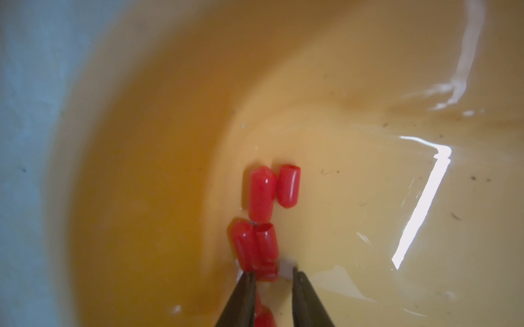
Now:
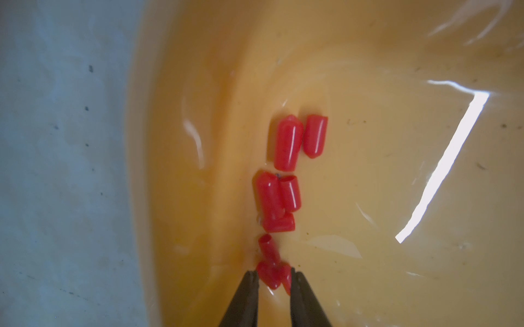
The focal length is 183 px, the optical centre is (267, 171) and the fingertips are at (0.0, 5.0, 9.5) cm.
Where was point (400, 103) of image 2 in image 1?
[370, 156]
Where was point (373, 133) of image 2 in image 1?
[346, 183]
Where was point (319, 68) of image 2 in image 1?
[289, 121]
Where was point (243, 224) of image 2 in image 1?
[220, 273]
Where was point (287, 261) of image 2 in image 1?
[269, 308]
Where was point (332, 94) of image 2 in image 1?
[303, 146]
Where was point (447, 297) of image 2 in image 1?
out of view
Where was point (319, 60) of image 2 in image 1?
[289, 114]
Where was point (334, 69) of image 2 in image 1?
[304, 123]
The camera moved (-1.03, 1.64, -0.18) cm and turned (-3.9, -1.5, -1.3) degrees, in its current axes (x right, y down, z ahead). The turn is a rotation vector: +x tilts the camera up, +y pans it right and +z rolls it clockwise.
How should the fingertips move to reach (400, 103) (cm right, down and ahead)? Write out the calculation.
Match in image 1: (370, 156)
Lens distortion: small, but non-square pixels can throw off triangulation
Depth ≈ 7.6 cm
Right of the camera = (x - centre x) × depth / focal length = (400 - 267) × 7.6 / 183 = 5.5 cm
Down from the camera = (y - centre y) × depth / focal length = (103 - 171) × 7.6 / 183 = -2.8 cm
From the fingertips = (right, down, depth) - fingertips = (5.5, -2.8, 7.6) - (0.0, 5.0, 9.5) = (5.5, -7.8, -1.9) cm
Between the fingers? no
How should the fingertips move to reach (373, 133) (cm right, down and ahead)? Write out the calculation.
Match in image 1: (346, 183)
Lens distortion: small
With the camera's turn undone = (346, 183) rotated by (3.9, 1.5, 1.3) degrees = (351, 172)
Shift in y = 172 - 133 = 39 px
Pixels from centre = 172 - 171 = 1 px
Depth = (focal length × move down - pixels from centre × move ahead) / shift = (183 × 1.64 - 1 × (-0.18)) / 39 = (300.12 - (-0.18)) / 39 = 300.3 / 39 = 7.7 cm
Right of the camera = (x - centre x) × depth / focal length = (373 - 267) × 7.7 / 183 = 4.5 cm
Down from the camera = (y - centre y) × depth / focal length = (133 - 171) × 7.7 / 183 = -1.6 cm
From the fingertips = (right, down, depth) - fingertips = (4.5, -1.6, 7.7) - (0.0, 5.0, 9.5) = (4.5, -6.6, -1.8) cm
Between the fingers? no
